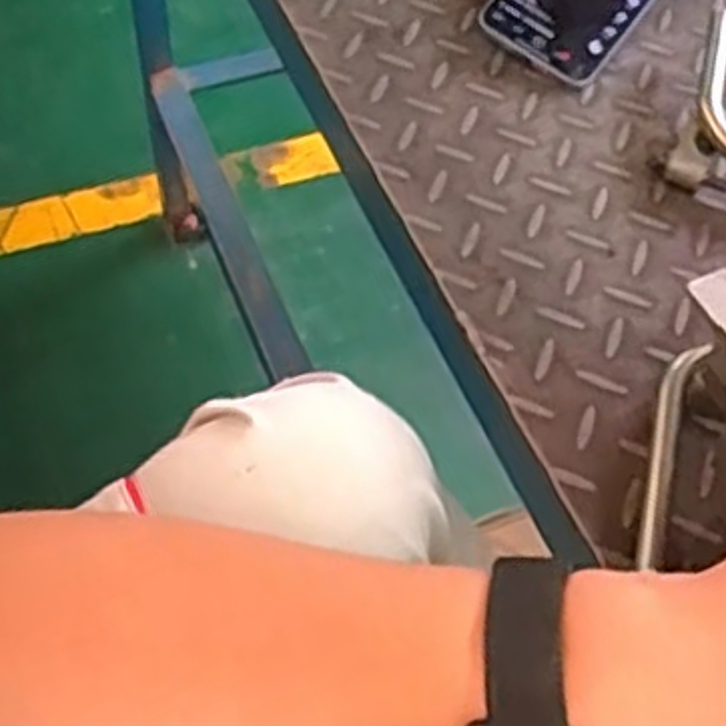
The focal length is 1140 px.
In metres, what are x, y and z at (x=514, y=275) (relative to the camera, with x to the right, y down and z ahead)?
(0.075, -0.044, 0.566)

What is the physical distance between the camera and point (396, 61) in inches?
25.38

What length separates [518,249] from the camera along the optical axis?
577mm

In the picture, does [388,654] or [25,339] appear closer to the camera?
[388,654]

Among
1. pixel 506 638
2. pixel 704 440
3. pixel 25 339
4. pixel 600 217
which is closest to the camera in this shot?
pixel 506 638

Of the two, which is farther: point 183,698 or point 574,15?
point 574,15

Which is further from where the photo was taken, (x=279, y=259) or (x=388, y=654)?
(x=279, y=259)

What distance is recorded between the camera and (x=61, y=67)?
1.530 metres

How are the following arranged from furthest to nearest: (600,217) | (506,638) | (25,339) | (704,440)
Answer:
(25,339)
(600,217)
(704,440)
(506,638)

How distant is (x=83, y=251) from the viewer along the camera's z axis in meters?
1.374

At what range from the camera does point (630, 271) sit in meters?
0.574

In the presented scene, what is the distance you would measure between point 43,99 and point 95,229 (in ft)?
0.721

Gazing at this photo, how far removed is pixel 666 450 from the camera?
0.503m

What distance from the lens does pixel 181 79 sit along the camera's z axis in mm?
1200

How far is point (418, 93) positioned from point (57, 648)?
389mm

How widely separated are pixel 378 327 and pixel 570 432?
78.9 cm

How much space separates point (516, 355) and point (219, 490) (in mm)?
178

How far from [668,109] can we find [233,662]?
16.64 inches

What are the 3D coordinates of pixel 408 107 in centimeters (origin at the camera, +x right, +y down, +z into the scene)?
(2.5, -14.2, 62.4)

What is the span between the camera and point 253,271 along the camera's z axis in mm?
1184

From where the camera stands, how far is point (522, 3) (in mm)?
646

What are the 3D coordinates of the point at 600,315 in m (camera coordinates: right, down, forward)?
(0.115, -0.024, 0.557)

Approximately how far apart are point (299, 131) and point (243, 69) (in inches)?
7.83
